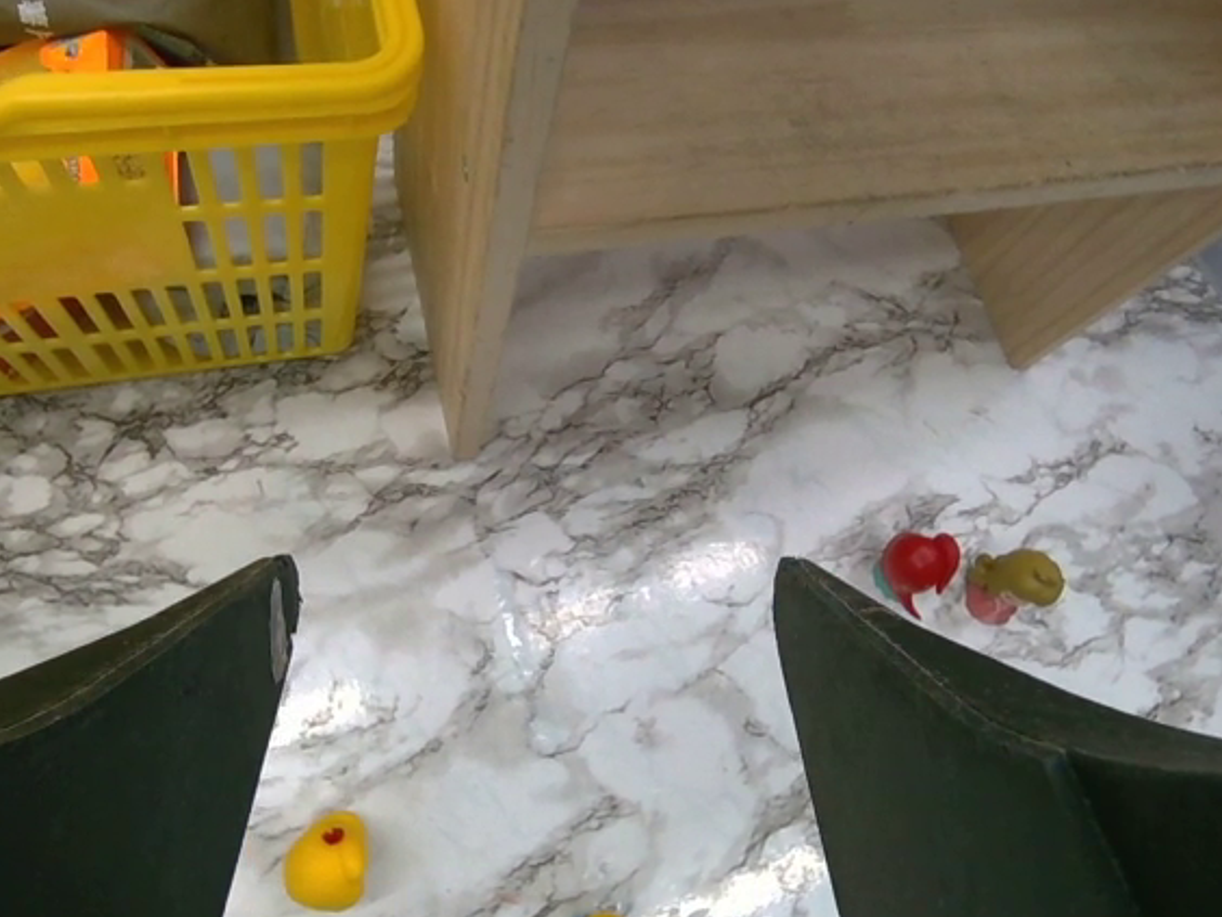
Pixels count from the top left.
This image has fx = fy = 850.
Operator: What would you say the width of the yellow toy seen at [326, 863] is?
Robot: 0.034 m
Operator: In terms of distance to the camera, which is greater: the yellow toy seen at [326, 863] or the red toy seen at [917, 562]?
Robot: the red toy
